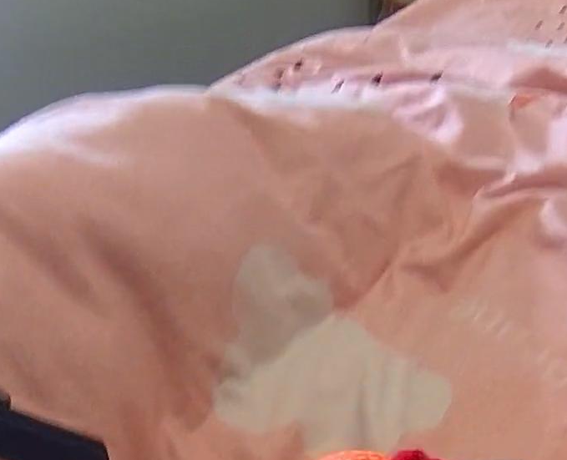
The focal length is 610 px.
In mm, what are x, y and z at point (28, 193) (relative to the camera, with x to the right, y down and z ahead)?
(-124, -22, 290)

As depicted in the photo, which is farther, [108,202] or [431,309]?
[431,309]

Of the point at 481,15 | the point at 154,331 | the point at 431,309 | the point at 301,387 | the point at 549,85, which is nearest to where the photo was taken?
the point at 154,331

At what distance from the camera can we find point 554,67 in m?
0.685

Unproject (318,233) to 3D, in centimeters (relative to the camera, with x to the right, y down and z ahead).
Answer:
(2.1, 0.2, 38.2)

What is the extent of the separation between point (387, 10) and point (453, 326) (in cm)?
195.0

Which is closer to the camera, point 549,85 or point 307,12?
point 549,85

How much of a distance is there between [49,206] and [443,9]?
0.881m

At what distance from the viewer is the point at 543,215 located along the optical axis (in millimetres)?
410

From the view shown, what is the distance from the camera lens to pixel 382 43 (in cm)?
78.2

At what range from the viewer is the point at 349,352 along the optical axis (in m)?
0.348

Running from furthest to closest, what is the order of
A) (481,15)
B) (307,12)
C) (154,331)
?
(307,12) → (481,15) → (154,331)

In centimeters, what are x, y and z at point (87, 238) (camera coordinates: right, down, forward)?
(-9.4, 0.1, 29.1)

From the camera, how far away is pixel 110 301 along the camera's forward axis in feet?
0.946

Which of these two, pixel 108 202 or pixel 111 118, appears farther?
pixel 111 118

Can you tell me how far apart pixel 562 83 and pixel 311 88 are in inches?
11.33

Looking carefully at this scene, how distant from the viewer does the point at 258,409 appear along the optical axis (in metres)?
0.315

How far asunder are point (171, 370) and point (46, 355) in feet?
0.215

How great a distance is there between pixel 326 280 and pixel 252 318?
0.203 feet

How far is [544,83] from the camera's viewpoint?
0.662 meters

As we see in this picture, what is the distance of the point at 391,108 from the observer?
0.538 meters

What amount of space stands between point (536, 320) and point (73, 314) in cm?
25.4

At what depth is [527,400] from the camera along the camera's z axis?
296 millimetres
